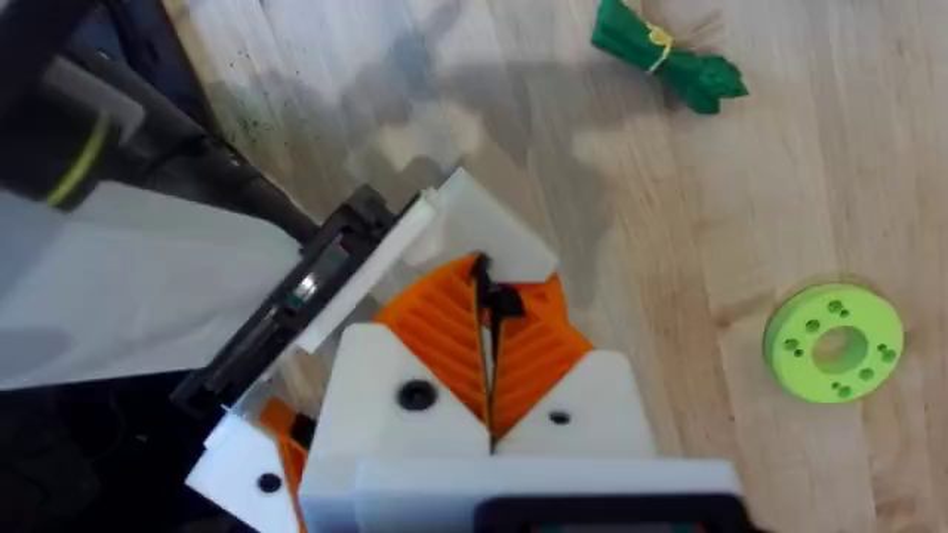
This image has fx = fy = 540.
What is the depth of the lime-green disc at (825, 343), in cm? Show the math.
True span ≈ 9.1 cm
Endpoints: (765, 343), (902, 343)
Span in the image = 902 - 765 = 137 px
Depth = focal length × true span / span in the image = 540 × 9.1 / 137 = 35.9 cm
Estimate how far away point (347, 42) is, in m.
0.349
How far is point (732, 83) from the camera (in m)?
0.319
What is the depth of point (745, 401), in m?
0.414
